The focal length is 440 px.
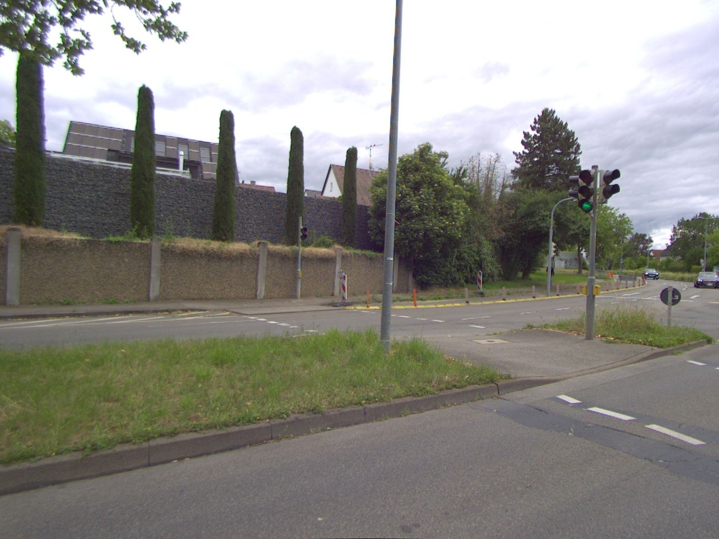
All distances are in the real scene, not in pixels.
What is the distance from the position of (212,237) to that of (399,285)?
10263 mm

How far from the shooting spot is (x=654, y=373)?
21.4 ft

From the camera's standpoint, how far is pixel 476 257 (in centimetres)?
2948

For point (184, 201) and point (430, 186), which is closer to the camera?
point (184, 201)

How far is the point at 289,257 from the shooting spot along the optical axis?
770 inches

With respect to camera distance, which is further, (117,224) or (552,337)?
(117,224)

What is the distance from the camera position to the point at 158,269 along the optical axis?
16411 mm

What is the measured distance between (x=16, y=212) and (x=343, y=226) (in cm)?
1371

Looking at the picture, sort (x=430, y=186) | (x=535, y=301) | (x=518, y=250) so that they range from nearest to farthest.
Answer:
(x=535, y=301) → (x=430, y=186) → (x=518, y=250)

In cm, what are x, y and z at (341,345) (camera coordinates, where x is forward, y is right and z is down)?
(722, -29, 119)

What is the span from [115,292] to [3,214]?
5.10 m

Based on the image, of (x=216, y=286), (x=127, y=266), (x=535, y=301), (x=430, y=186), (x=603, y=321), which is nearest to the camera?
(x=603, y=321)

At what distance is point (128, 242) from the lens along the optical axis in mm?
15786

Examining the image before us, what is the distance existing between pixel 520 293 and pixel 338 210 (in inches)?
452

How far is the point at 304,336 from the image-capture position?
26.4ft

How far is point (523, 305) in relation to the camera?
57.6ft

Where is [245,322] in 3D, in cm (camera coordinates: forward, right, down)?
(1171, -300, 134)

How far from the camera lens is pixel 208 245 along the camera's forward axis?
17.3m

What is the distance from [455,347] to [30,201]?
15.6 metres

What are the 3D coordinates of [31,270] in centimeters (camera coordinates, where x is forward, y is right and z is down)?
(1435, -1039, 3)

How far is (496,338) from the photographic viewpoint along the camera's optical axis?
9159 millimetres

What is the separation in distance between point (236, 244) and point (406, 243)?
1016 cm

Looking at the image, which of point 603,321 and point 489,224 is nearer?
point 603,321
